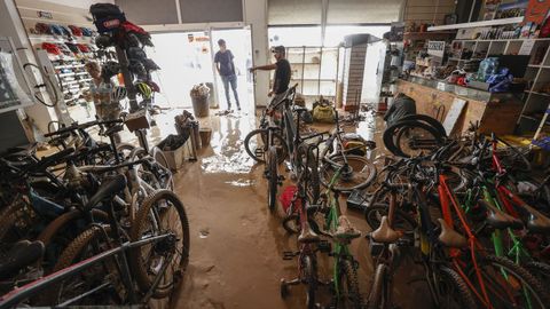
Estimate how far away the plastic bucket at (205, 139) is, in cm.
485.9
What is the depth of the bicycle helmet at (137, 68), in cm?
331.1
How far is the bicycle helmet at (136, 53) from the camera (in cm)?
326.2
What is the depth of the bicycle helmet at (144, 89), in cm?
344.7
